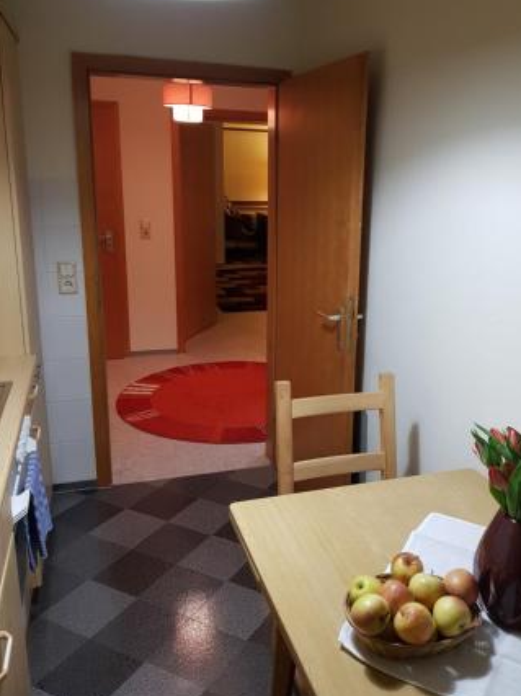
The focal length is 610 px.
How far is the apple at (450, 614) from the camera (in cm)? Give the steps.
Opposite edges: (450, 595), (450, 638)
Physical span: about 6.8 cm
Span in the image = 638 - 595 = 43 px
Depth = focal length * physical span / span in the image = 610 * 6.8 / 43 = 96.5 cm
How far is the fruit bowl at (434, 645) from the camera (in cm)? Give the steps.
Opposite edges: (347, 617), (479, 626)
Physical span: about 21.0 cm
Span in the image = sqrt((479 - 347)^2 + (626 - 617)^2) = 132 px
Depth = focal length * physical span / span in the image = 610 * 21.0 / 132 = 97.0 cm
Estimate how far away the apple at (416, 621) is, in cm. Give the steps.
Opposite edges: (414, 601), (414, 646)
Physical span: about 6.9 cm
Span in the image = 646 - 601 = 45 px
Depth = focal length * physical span / span in the image = 610 * 6.9 / 45 = 93.5 cm
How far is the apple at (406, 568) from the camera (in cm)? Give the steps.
Opposite edges: (392, 577), (418, 556)
Physical span: about 5.9 cm
Span in the image = sqrt((418 - 392)^2 + (577 - 556)^2) = 33 px
Depth = focal length * physical span / span in the image = 610 * 5.9 / 33 = 109.1 cm
